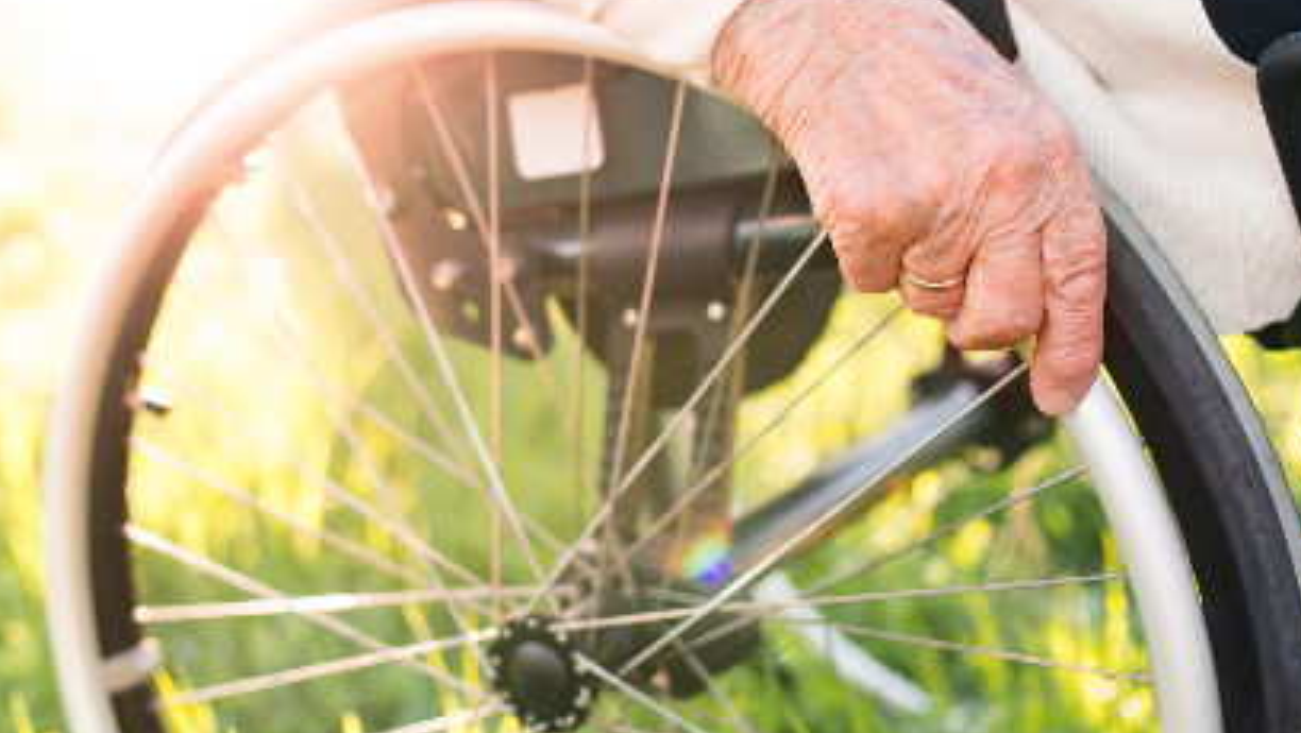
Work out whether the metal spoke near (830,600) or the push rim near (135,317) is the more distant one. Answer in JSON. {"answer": "push rim"}
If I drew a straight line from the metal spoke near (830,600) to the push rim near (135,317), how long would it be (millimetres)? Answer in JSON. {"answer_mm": 335}
